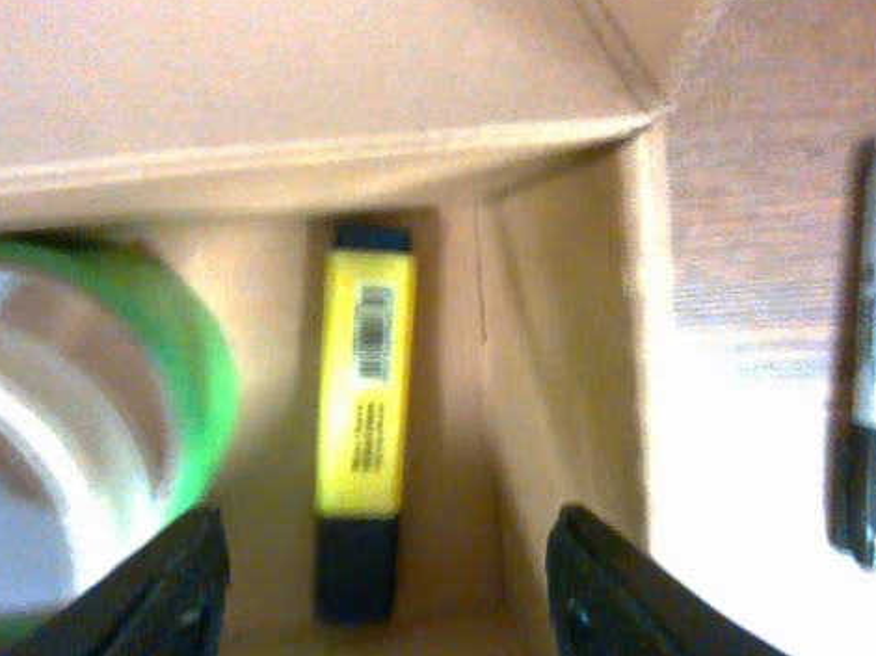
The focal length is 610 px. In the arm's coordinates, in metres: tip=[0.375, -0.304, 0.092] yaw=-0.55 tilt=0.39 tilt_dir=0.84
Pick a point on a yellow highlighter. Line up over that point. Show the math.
Yellow highlighter: at (371, 261)
Where the gripper would land: (376, 421)
Gap right in the image ~ -0.002 m
Gap up in the image ~ 0.046 m
Image right, in the arm's axes = (cos(yaw), sin(yaw)) = (cos(-0.55), sin(-0.55)) = (0.853, -0.523)
Image up, in the arm's axes = (-sin(yaw), cos(yaw)) = (0.523, 0.853)
Move = gap right * image right + gap up * image up = -0.002 * (0.853, -0.523) + 0.046 * (0.523, 0.853) = (0.022, 0.040) m
Target = tip + move = (0.375, -0.304) + (0.022, 0.040) = (0.397, -0.264) m
Length of the move = sqrt(0.022**2 + 0.040**2) = 0.046 m
Lined up to begin with (within 0.02 m)? 0.046 >= 0.02, so no
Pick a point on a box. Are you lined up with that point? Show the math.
Box: at (177, 118)
Where the gripper would land: (376, 421)
Gap right in the image ~ -0.033 m
Gap up in the image ~ 0.065 m
Image right, in the arm's axes = (cos(yaw), sin(yaw)) = (cos(-0.55), sin(-0.55)) = (0.853, -0.523)
Image up, in the arm's axes = (-sin(yaw), cos(yaw)) = (0.523, 0.853)
Move = gap right * image right + gap up * image up = -0.033 * (0.853, -0.523) + 0.065 * (0.523, 0.853) = (0.006, 0.073) m
Target = tip + move = (0.375, -0.304) + (0.006, 0.073) = (0.381, -0.231) m
Length of the move = sqrt(0.006**2 + 0.073**2) = 0.073 m
Lined up (within 0.02 m)? 0.073 >= 0.02, so no
